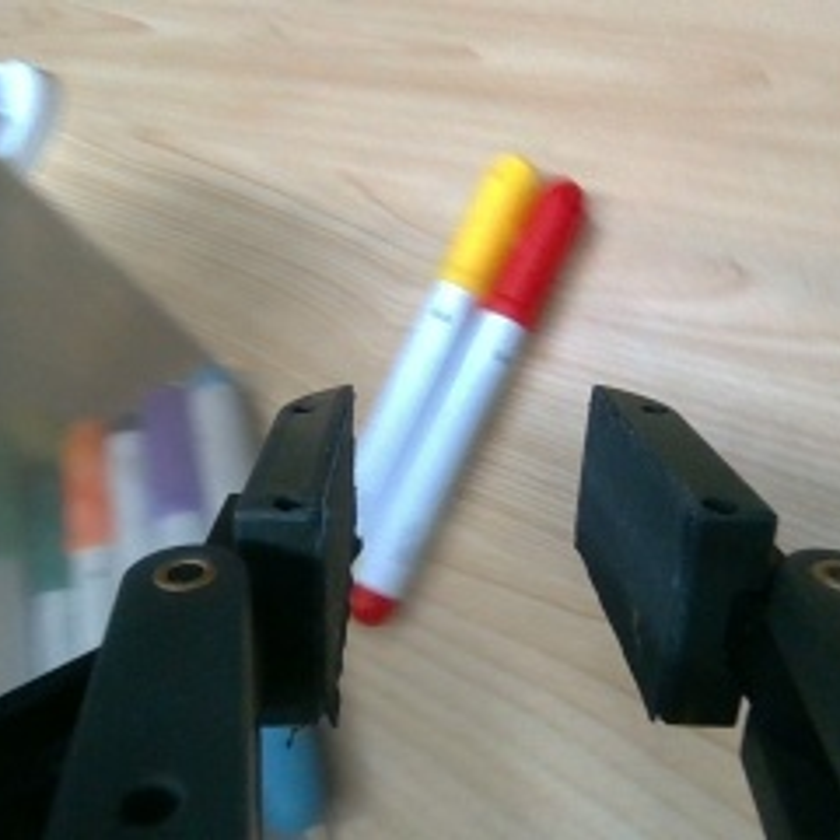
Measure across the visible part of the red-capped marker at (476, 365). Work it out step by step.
Real size ≈ 13.5 cm
Endpoints: (354, 617), (565, 183)
Apparent size = sqrt((565 - 354)^2 + (617 - 183)^2) = 483 px
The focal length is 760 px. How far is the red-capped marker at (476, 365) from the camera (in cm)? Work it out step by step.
Depth = focal length * real size / apparent size = 760 * 13.5 / 483 = 21.2 cm
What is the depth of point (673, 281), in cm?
20.9
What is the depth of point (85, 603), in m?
0.225
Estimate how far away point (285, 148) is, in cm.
28.8
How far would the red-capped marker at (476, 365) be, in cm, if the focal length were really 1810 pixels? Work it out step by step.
Depth = focal length * real size / apparent size = 1810 * 13.5 / 483 = 50.6 cm
